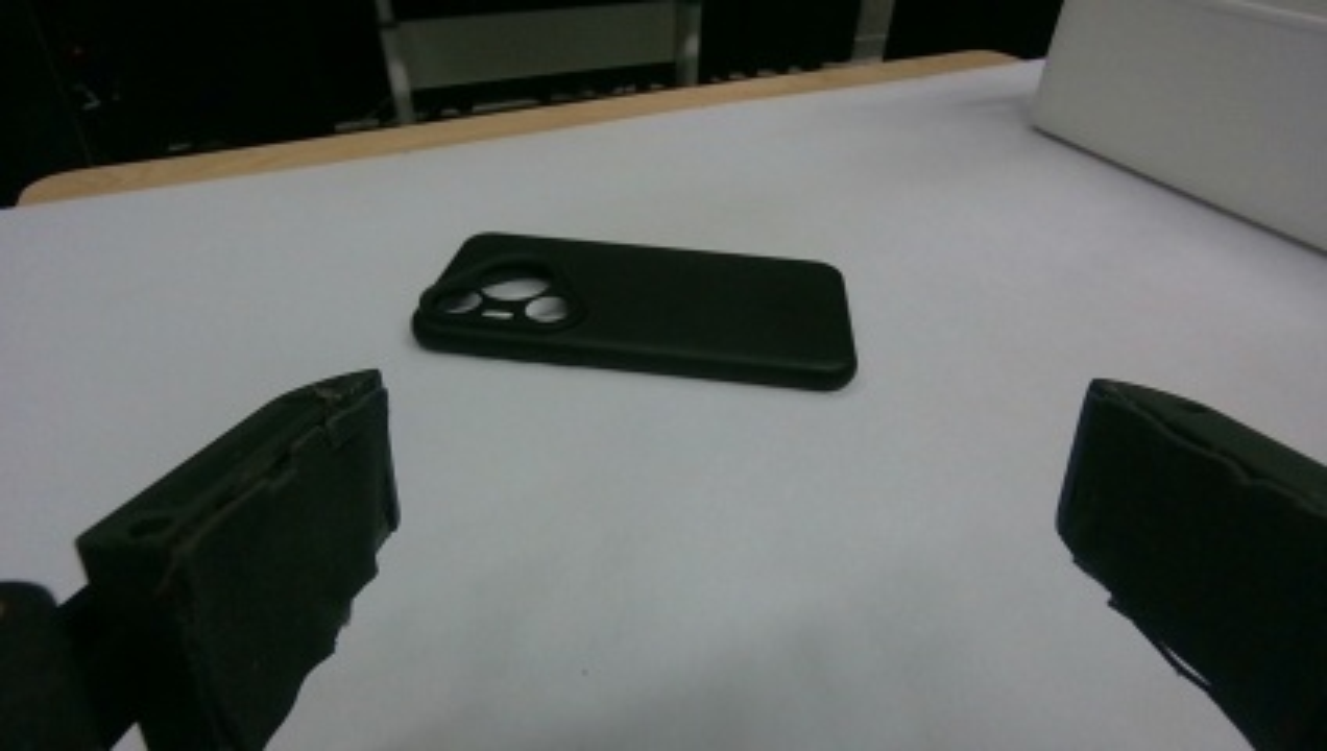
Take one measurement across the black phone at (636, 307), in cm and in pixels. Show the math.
True size ≈ 16.0 cm
Edge pixels: (433, 287), (850, 329)
Size in the image = √((850 - 433)² + (329 - 287)²) = 419 px
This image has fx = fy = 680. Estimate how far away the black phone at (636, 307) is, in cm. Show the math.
Depth = focal length · true size / size in the image = 680 · 16.0 / 419 = 26.0 cm
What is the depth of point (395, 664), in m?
0.161
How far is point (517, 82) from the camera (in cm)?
179.8
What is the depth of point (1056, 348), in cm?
26.8
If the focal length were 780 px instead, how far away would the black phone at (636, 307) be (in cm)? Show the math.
Depth = focal length · true size / size in the image = 780 · 16.0 / 419 = 29.8 cm
